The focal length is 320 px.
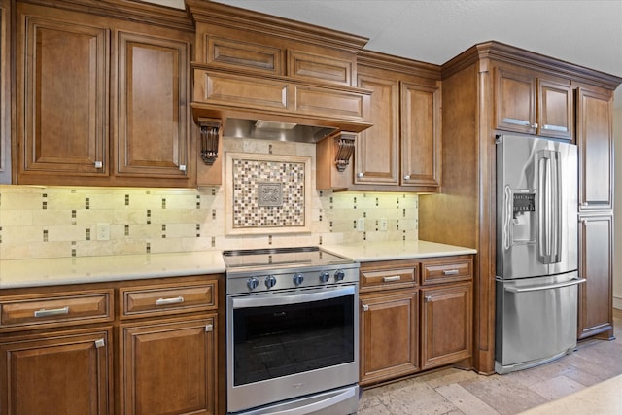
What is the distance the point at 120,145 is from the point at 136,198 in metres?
0.44

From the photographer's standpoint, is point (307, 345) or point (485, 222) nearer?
point (307, 345)

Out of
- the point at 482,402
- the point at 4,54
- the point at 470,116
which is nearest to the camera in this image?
the point at 4,54

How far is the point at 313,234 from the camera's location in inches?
106

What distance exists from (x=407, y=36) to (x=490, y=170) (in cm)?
118

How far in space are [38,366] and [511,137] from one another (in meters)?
3.22

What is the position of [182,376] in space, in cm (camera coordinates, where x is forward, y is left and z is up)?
(174, 70, -92)

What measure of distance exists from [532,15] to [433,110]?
91 cm

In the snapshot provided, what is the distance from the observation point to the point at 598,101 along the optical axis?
299cm

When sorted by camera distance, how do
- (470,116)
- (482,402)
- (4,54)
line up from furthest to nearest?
(470,116) > (482,402) > (4,54)

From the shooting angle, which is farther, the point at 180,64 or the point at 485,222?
the point at 485,222

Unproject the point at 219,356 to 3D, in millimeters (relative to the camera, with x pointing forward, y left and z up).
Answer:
(1800, 518, -838)

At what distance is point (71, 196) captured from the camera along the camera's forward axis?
210 centimetres

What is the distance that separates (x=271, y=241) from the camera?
8.41 ft

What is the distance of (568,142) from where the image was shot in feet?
9.25

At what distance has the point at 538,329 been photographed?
251 centimetres

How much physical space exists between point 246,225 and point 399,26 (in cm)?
180

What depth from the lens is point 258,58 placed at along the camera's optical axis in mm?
2045

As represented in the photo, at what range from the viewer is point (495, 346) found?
246 centimetres

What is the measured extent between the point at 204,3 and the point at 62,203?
5.11ft

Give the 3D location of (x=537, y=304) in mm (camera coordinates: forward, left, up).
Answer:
(2496, -1773, -759)

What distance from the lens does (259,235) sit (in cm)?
252

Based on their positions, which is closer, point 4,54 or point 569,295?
point 4,54
